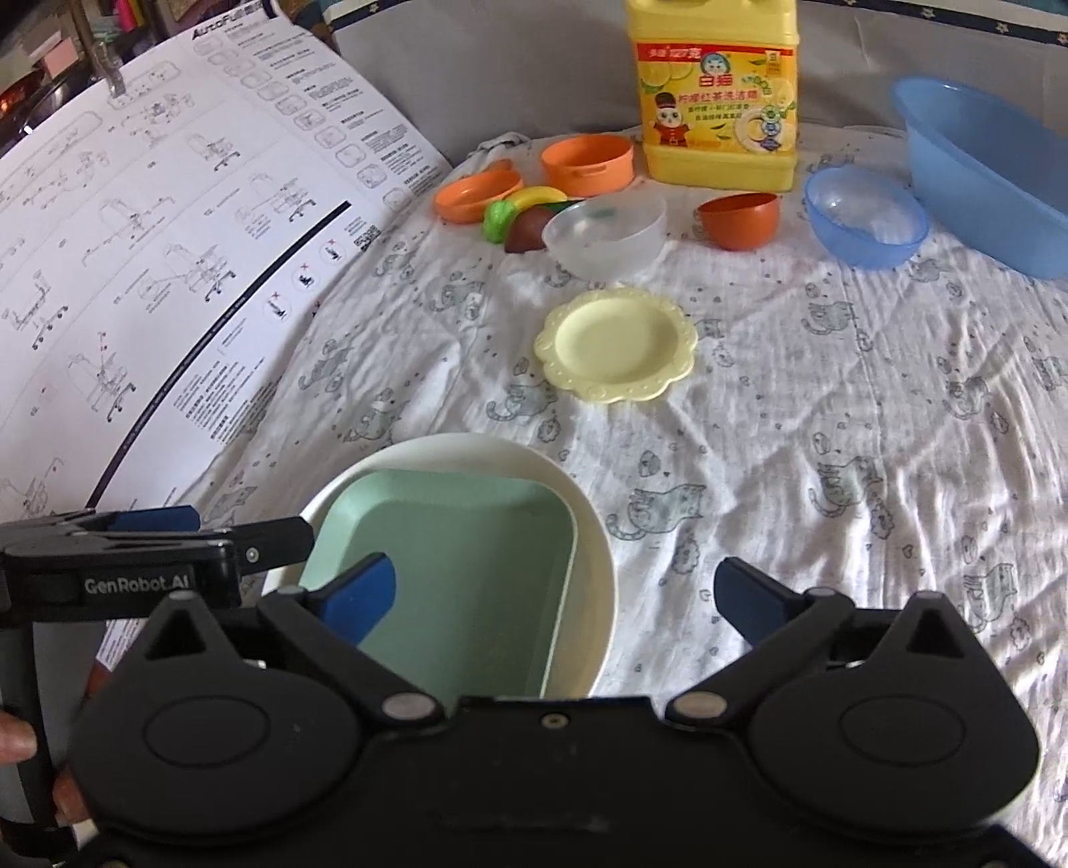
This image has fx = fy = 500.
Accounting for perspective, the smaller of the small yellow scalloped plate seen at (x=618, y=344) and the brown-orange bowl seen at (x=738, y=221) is the brown-orange bowl.
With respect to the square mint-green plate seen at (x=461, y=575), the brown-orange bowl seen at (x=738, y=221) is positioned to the right in the frame.
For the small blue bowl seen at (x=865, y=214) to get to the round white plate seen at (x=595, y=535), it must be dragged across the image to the left.
